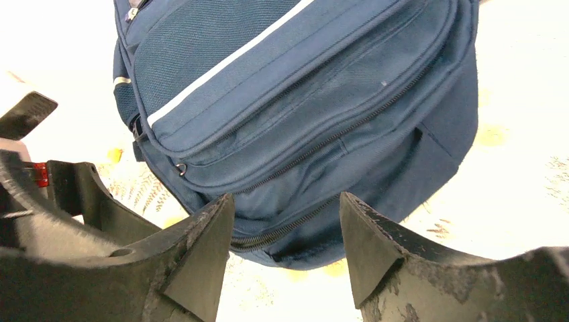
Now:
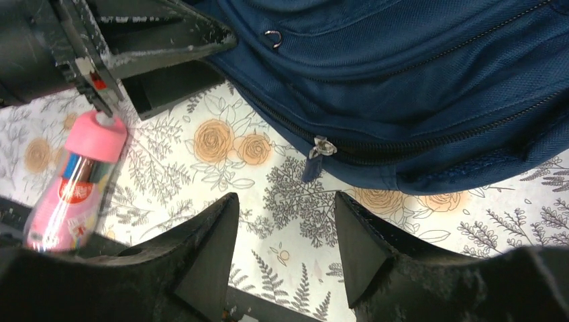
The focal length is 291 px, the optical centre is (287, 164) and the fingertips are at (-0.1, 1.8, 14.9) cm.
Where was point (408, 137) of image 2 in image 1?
[271, 228]
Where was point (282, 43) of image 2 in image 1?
[186, 171]
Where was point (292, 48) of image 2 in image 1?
[193, 174]
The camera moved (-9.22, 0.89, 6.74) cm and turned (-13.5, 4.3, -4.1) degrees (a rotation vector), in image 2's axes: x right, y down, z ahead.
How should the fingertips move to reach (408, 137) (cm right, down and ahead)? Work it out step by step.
In image 1: (271, 228)
Lens distortion: small
With the camera's turn undone = (271, 228) rotated by (13.5, -4.3, 4.1) degrees = (247, 157)
Disparity in x = 247 - 408 = -161 px
Pixels from centre = 247 - 287 = -40 px
Depth = (focal length · move right - pixels from centre · move ahead) / disparity = (291 · (-9.22) - (-40) · 6.74) / (-161) = (-2683.02 - (-269.6)) / (-161) = -2413.42 / (-161) = 15.0 cm
Right of the camera = (x - centre x) · depth / focal length = (408 - 287) · 15.0 / 291 = 6.2 cm
Down from the camera = (y - centre y) · depth / focal length = (137 - 164) · 15.0 / 291 = -1.4 cm
From the fingertips = (right, down, depth) - fingertips = (6.2, -1.4, 15.0) - (-0.1, 1.8, 14.9) = (6.3, -3.2, 0.1) cm
Between the fingers? no
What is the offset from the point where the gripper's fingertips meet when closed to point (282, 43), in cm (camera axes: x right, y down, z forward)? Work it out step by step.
In image 1: (186, 171)
Lens distortion: small
With the camera's turn undone = (186, 171) rotated by (13.5, -4.3, 4.1) degrees = (160, 92)
Disparity in x = 160 - 282 = -122 px
Pixels from centre = 160 - 287 = -127 px
Depth = (focal length · move right - pixels from centre · move ahead) / disparity = (291 · (-9.22) - (-127) · 6.74) / (-122) = (-2683.02 - (-855.98)) / (-122) = -1827.04 / (-122) = 15.0 cm
Right of the camera = (x - centre x) · depth / focal length = (282 - 287) · 15.0 / 291 = -0.3 cm
Down from the camera = (y - centre y) · depth / focal length = (43 - 164) · 15.0 / 291 = -6.2 cm
From the fingertips = (right, down, depth) - fingertips = (-0.3, -6.2, 15.0) - (-0.1, 1.8, 14.9) = (-0.2, -8.0, 0.1) cm
Between the fingers? no
